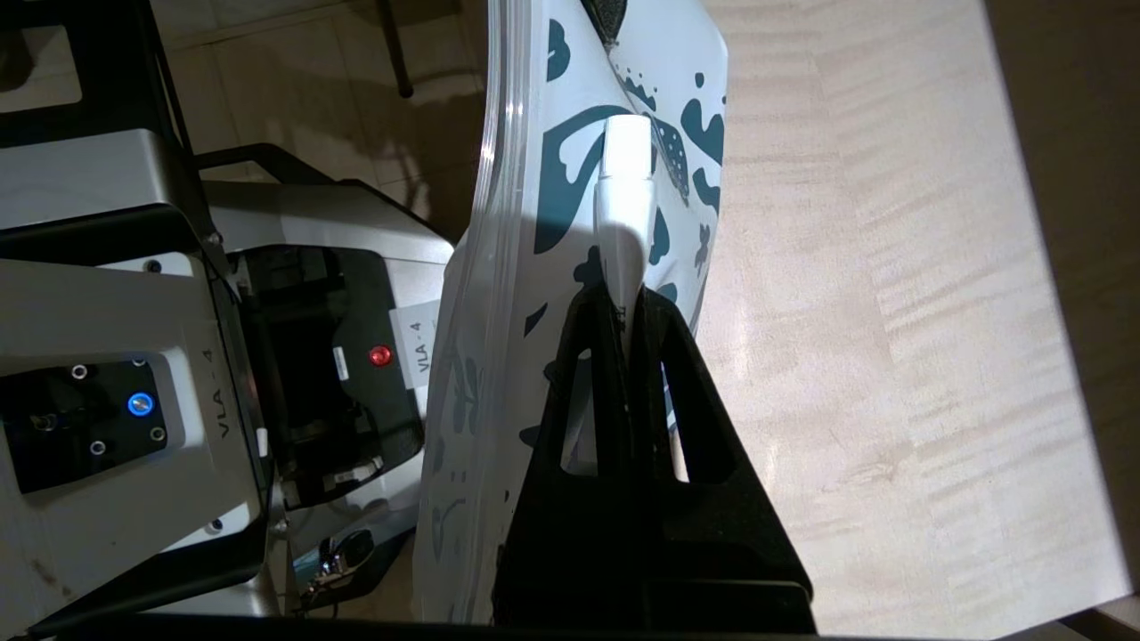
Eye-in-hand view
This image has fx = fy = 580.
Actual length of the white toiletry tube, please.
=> 42 mm
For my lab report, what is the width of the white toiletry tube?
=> 11 mm
